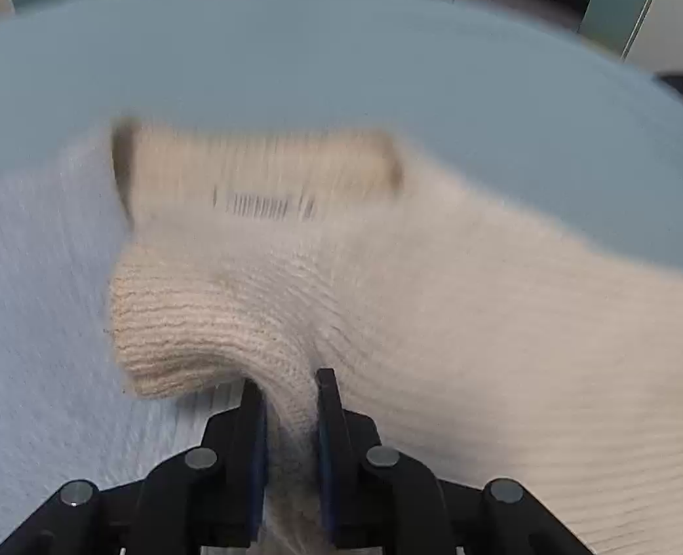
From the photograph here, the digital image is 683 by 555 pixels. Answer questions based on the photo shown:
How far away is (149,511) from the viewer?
58 mm

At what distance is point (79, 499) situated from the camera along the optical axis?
0.057 meters

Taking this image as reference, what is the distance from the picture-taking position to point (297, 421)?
0.356 ft

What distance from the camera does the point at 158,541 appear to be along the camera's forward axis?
0.051 meters

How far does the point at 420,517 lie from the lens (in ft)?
0.204

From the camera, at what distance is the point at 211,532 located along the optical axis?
0.064m
